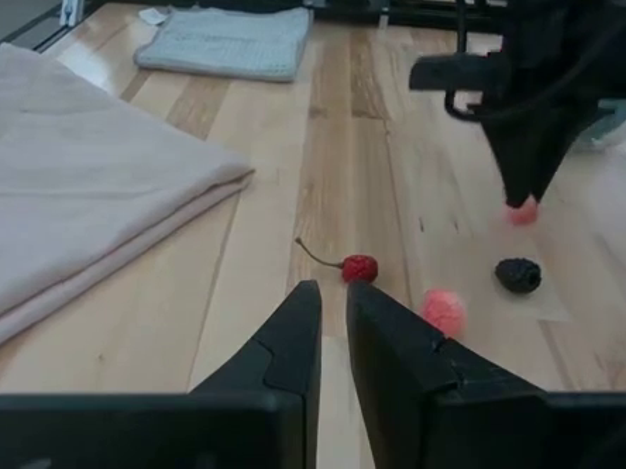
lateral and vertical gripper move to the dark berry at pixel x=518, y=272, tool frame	right by 5 in / down by 3 in
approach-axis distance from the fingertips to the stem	8 in
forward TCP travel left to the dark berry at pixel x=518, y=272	6 in
